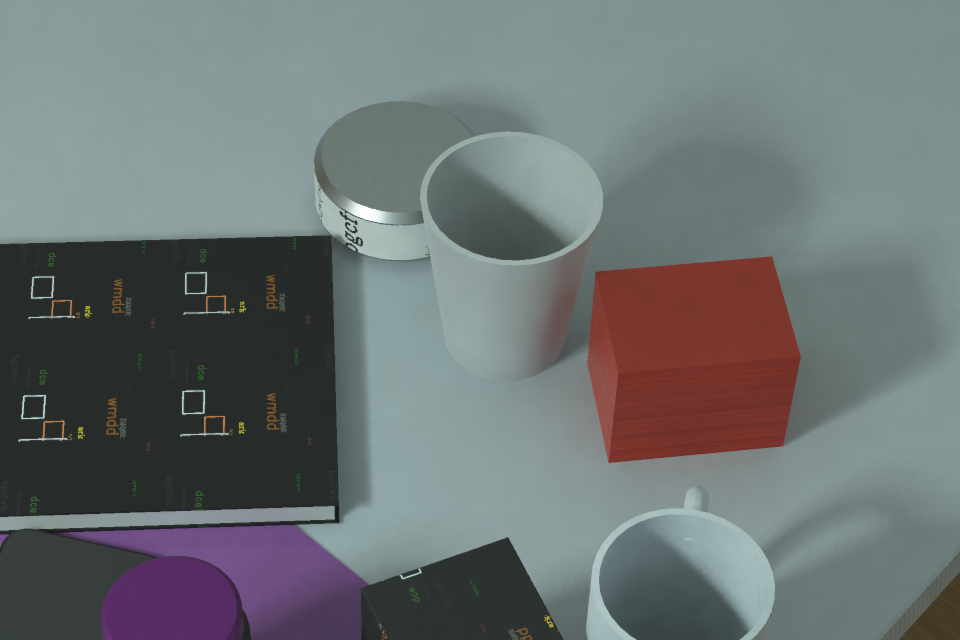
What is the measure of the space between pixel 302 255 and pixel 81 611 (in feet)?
0.729

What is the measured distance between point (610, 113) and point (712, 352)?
22.9cm

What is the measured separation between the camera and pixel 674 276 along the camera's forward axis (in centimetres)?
112.6

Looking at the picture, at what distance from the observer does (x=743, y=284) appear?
3.686ft

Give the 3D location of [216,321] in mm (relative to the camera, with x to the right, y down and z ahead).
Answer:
(-125, 1, 1167)

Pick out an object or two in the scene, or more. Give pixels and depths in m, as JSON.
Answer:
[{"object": "block", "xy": [691, 359], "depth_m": 1.094}, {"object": "can", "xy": [381, 176], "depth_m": 1.205}]

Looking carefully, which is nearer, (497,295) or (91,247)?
(497,295)

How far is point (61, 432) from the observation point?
1.122 metres

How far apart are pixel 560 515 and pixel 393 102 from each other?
9.69 inches

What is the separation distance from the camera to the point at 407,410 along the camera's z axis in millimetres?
1155

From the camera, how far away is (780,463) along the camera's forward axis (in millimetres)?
1140

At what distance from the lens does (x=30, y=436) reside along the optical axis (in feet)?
3.674

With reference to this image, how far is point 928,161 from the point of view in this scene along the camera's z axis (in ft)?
4.167

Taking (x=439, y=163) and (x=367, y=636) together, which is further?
(x=439, y=163)

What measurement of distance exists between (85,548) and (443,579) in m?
0.184

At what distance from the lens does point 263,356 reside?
1.154 meters

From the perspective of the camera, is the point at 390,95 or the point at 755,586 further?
the point at 390,95

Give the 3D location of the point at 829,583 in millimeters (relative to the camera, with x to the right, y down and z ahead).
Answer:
(156, 118, 1097)
